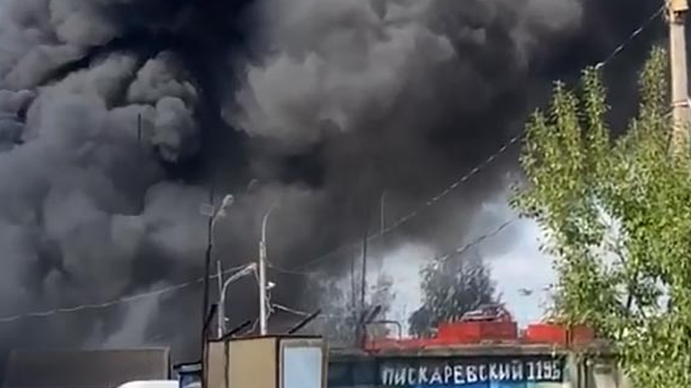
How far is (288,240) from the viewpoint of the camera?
2510 cm

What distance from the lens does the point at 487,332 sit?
1159cm

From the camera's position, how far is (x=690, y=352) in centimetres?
886

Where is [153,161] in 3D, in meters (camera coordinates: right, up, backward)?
(-3.34, 0.56, -25.14)

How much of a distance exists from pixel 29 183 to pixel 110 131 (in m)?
2.19

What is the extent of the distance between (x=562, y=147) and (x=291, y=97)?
50.3 feet

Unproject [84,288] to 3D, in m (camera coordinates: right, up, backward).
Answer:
(-4.90, -1.78, -27.17)

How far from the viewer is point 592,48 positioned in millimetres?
26399

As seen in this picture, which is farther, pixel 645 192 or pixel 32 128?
pixel 32 128

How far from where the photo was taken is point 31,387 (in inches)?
1118

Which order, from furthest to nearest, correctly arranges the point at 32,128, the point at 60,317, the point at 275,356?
1. the point at 60,317
2. the point at 32,128
3. the point at 275,356

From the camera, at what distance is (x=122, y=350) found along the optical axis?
28105mm

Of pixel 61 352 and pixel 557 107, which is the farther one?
pixel 61 352

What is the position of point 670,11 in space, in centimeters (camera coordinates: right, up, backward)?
(295, 166, -1338)

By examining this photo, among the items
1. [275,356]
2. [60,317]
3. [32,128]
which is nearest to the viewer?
[275,356]

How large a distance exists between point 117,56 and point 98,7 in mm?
1576

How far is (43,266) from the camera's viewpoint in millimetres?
26376

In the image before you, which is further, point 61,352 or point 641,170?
point 61,352

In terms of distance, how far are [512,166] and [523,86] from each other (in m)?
2.67

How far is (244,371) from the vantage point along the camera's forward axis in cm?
927

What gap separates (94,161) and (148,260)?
249 cm

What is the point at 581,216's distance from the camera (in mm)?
9296

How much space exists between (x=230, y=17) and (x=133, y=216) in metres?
4.02
